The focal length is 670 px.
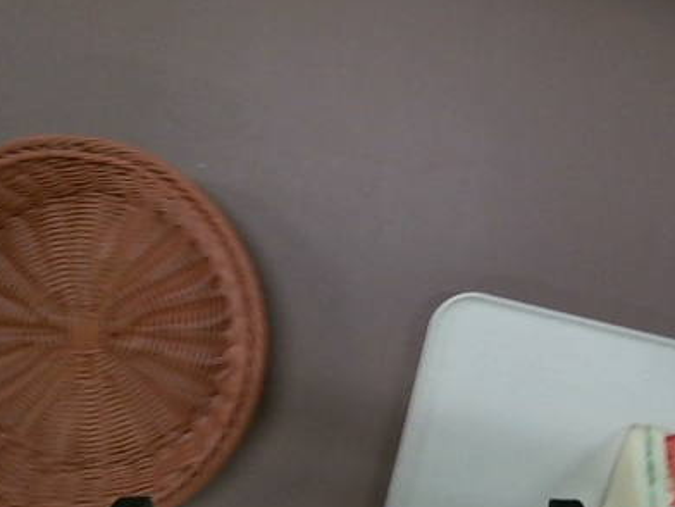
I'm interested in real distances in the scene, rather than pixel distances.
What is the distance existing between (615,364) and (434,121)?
24.3 cm

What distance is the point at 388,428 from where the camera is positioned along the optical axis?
531 millimetres

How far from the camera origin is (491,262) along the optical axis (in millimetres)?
527

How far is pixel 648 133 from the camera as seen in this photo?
517mm

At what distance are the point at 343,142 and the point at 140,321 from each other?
215mm

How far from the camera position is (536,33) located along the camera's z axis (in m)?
0.529

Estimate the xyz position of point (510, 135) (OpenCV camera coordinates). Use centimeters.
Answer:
(13.9, -9.4, 52.8)

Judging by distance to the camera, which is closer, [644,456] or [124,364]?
[644,456]

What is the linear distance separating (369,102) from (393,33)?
58 millimetres

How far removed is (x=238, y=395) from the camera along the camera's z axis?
19.30 inches

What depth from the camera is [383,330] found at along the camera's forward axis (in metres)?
0.534

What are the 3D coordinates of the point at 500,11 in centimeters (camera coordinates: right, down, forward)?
(13.1, -19.3, 53.2)

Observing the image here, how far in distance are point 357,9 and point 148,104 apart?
0.599ft

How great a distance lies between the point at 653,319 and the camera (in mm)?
512

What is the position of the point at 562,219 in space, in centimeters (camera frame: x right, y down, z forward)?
(18.0, -2.7, 52.2)

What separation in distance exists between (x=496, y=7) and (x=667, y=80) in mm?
148

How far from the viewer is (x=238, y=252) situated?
488 millimetres

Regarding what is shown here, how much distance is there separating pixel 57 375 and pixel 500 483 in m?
0.365

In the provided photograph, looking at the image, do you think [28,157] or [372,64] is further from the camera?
[372,64]

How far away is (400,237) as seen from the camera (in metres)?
0.535
